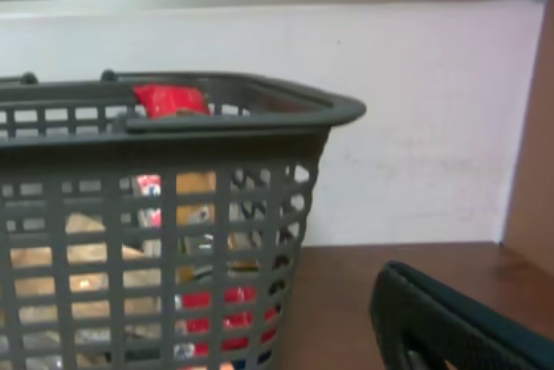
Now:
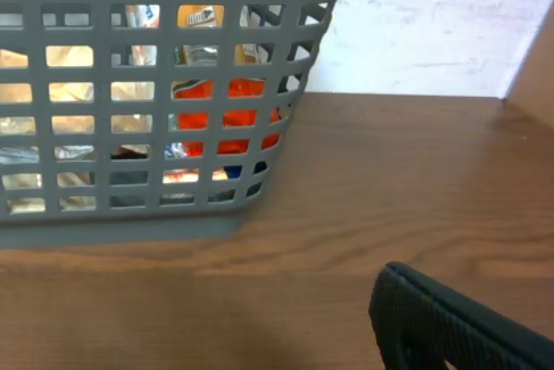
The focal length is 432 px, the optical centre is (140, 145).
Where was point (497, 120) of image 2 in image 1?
[498, 267]
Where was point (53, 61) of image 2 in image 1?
[75, 286]
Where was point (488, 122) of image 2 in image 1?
[490, 270]
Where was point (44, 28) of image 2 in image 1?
[68, 264]
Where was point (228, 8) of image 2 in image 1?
[216, 238]
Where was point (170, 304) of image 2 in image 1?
out of view
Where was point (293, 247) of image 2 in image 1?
out of view
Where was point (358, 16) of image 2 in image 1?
[344, 177]
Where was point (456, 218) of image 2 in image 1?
out of view
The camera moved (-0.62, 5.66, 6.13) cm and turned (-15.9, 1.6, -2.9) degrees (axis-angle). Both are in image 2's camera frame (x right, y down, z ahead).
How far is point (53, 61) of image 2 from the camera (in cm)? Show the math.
In image 1: (75, 286)
Lens distortion: small
Without the rotation = (75, 286) rotated by (15.9, -1.6, 2.9) degrees = (62, 158)
Shift in y = 158 - 61 = 97 px
Pixels from centre = 158 - 145 = 13 px
Depth = (focal length * move down - pixels from centre * move ahead) / shift = (432 * 5.66 - 13 * 6.13) / 97 = (2445.12 - 79.69) / 97 = 2365.43 / 97 = 24.4 cm
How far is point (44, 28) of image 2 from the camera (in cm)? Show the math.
In image 1: (68, 264)
Lens distortion: small
Without the rotation = (68, 264) rotated by (15.9, -1.6, 2.9) degrees = (55, 138)
Shift in y = 138 - 28 = 110 px
Pixels from centre = 138 - 145 = -7 px
Depth = (focal length * move down - pixels from centre * move ahead) / shift = (432 * 5.66 - (-7) * 6.13) / 110 = (2445.12 - (-42.91)) / 110 = 2488.03 / 110 = 22.6 cm
